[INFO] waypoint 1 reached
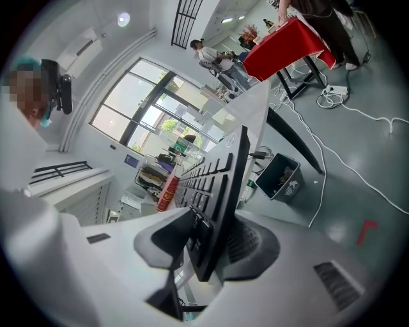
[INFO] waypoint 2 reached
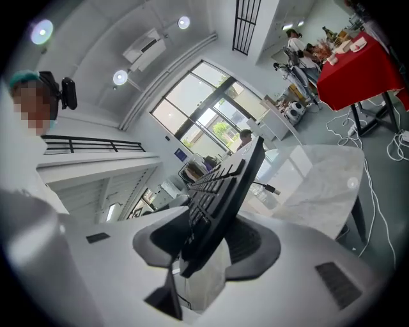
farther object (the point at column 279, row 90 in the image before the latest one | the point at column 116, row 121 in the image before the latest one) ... The point at column 116, row 121 in the image before the latest one
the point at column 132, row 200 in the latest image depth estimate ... 359 cm
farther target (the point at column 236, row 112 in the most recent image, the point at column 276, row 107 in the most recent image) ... The point at column 236, row 112 in the most recent image
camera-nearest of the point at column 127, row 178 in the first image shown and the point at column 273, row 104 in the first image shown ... The point at column 273, row 104 in the first image shown
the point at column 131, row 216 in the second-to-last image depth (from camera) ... 228 cm
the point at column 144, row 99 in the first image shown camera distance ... 274 cm
